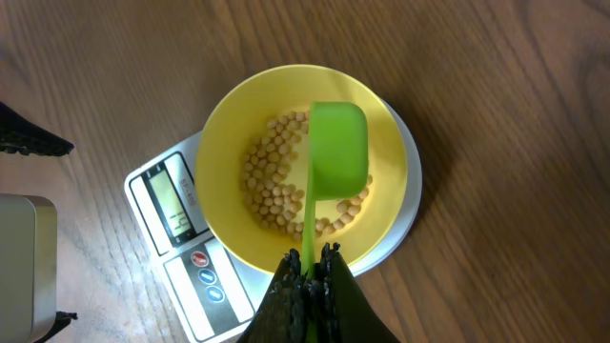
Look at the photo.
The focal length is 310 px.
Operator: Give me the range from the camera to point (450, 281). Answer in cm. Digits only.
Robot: 23.5
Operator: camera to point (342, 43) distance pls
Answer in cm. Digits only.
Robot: 26.3
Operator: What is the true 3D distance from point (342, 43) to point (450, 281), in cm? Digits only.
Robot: 21.1
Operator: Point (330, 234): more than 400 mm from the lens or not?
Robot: no
